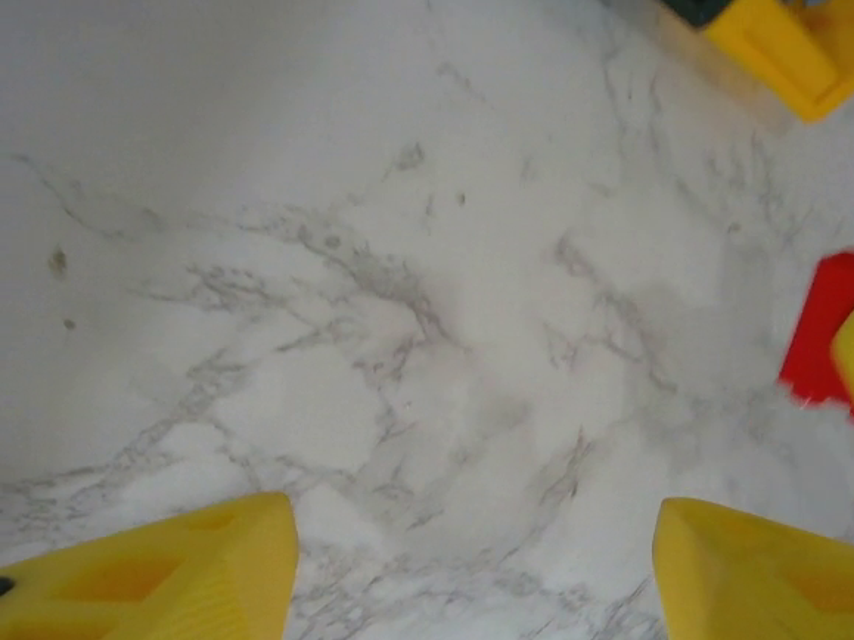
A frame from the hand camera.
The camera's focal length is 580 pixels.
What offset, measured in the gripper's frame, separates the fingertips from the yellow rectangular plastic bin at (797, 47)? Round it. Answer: Right: 0.16 m, up: 0.06 m, forward: 0.26 m
